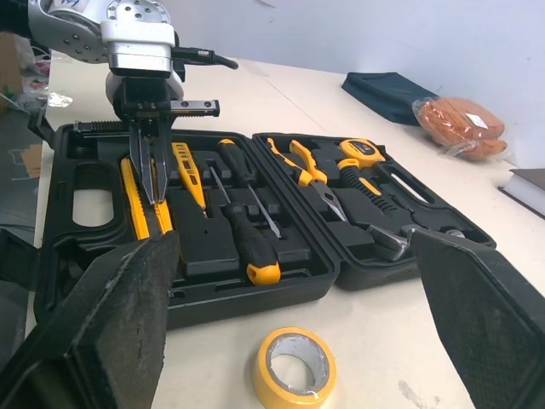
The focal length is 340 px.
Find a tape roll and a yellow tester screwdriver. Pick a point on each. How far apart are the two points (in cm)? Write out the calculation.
Tape roll: pixel (298, 342), depth ≈ 21.4 cm
Yellow tester screwdriver: pixel (188, 170), depth ≈ 32.4 cm
Offset in the image plane ≈ 15.5 cm
Depth offset = 32.4 − 21.4 = 11.0 cm
Distance = √(offset in the image plane² + depth offset²) = √(15.5² + 11.0²) = 19.0 cm
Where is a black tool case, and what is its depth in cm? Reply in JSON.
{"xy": [320, 249], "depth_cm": 26.7}
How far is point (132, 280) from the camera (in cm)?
6.6
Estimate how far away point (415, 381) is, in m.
0.220
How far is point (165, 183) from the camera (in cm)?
27.0
